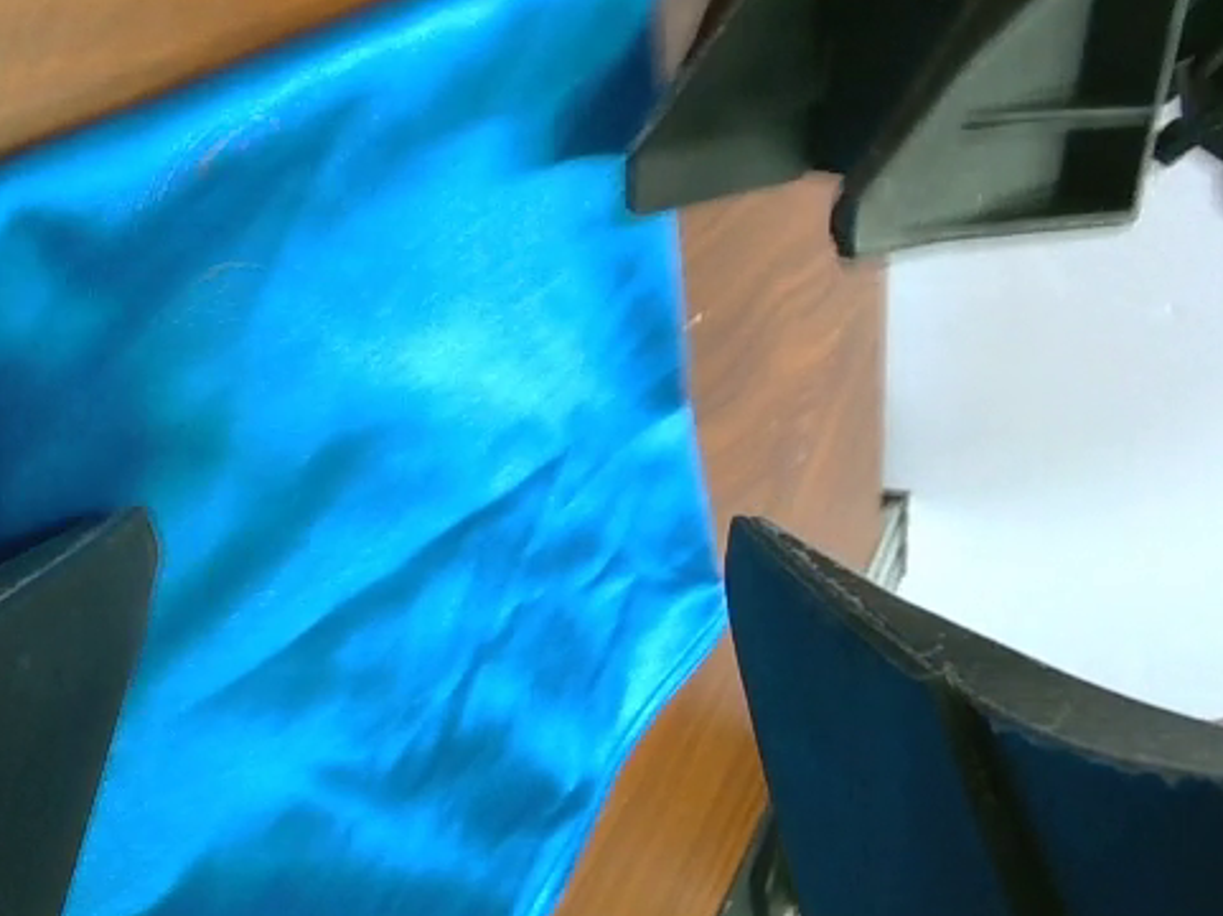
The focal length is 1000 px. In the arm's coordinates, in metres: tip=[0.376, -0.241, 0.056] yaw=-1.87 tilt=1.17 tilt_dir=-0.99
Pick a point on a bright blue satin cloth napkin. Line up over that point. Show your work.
Bright blue satin cloth napkin: at (329, 306)
Where the gripper would land: (238, 506)
Gap right in the picture: about 0.022 m
Gap up in the picture: about 0.034 m
Picture right, in the arm's axes = (cos(yaw), sin(yaw)) = (cos(-1.87), sin(-1.87)) = (-0.295, -0.956)
Picture up, in the arm's axes = (-sin(yaw), cos(yaw)) = (0.956, -0.295)
Move = gap right * picture right + gap up * picture up = 0.022 * (-0.295, -0.956) + 0.034 * (0.956, -0.295) = (0.026, -0.031) m
New position = tip + move = (0.376, -0.241) + (0.026, -0.031) = (0.402, -0.272) m
Distance to move = sqrt(0.026^2 + (-0.031)^2) = 0.040 m
Lined up to begin with (within 0.02 m)? 0.040 >= 0.02, so no
